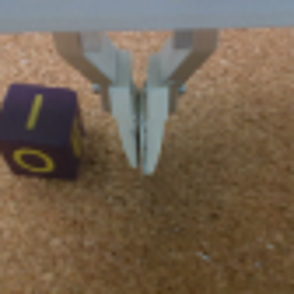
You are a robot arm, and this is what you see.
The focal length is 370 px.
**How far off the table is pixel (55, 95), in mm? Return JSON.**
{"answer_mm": 34}

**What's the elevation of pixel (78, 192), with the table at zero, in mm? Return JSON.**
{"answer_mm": 0}

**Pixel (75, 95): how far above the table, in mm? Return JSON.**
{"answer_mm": 34}

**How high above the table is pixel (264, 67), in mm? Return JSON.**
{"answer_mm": 0}

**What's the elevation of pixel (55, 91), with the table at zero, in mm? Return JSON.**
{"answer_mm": 34}

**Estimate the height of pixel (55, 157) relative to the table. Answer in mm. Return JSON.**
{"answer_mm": 23}

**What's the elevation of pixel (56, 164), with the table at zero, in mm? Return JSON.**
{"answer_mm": 16}

